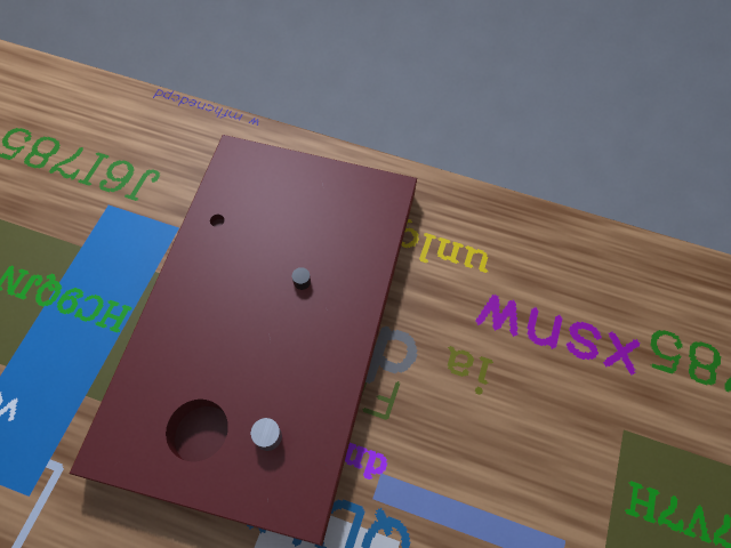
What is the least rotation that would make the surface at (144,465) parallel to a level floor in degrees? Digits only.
0

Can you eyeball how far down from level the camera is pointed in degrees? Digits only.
65

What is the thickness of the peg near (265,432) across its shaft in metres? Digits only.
0.01

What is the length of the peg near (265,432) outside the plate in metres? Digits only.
0.01

